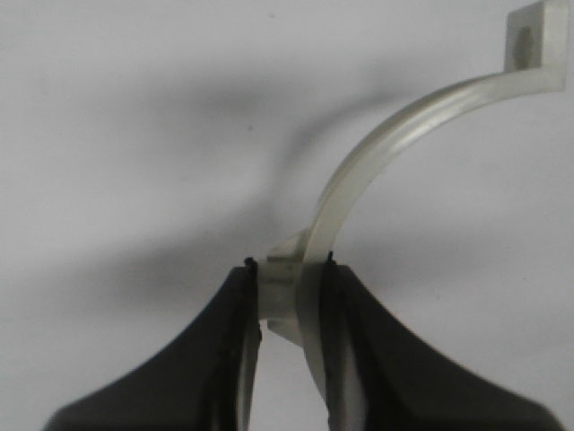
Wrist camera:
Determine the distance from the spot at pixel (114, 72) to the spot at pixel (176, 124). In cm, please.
3.0cm
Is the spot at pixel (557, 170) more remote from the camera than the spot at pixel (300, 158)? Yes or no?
yes
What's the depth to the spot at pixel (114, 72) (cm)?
17.0cm
